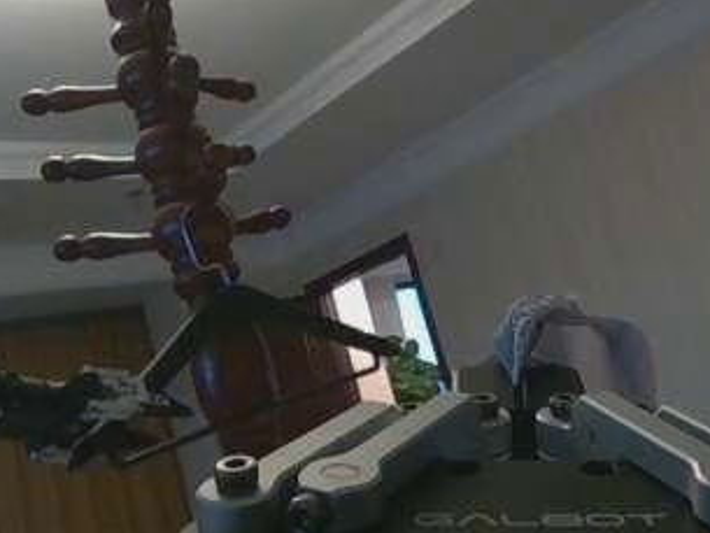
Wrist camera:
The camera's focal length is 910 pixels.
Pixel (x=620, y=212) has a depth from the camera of 4.01 meters.
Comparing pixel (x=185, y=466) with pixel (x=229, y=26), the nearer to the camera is pixel (x=229, y=26).
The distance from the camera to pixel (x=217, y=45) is 3.42 meters.
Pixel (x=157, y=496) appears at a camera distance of 5.62 meters.
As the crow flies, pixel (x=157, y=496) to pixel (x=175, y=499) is 0.11 meters.
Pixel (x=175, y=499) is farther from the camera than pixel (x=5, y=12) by 2.77 meters.
